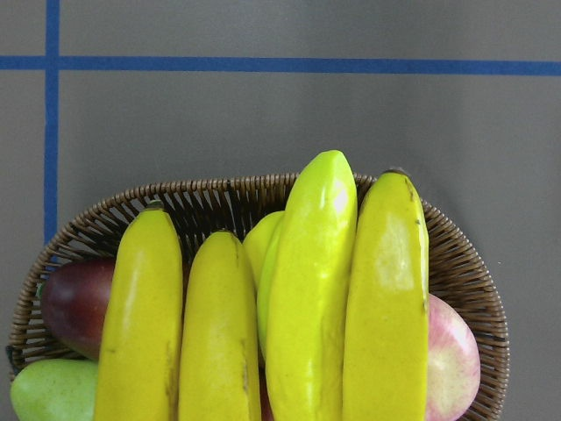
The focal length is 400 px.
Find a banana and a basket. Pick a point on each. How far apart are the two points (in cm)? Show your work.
Banana: pixel (387, 329), depth: about 18.5 cm
Basket: pixel (203, 206), depth: about 26.7 cm
Offset across the image: about 11.4 cm
Depth offset = 26.7 - 18.5 = 8.2 cm
Total distance = sqrt(offset across the image^2 + depth offset^2) = sqrt(11.4^2 + 8.2^2) = 14.0 cm
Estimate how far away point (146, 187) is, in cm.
25.2
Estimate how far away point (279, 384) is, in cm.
19.9
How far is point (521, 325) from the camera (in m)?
0.293
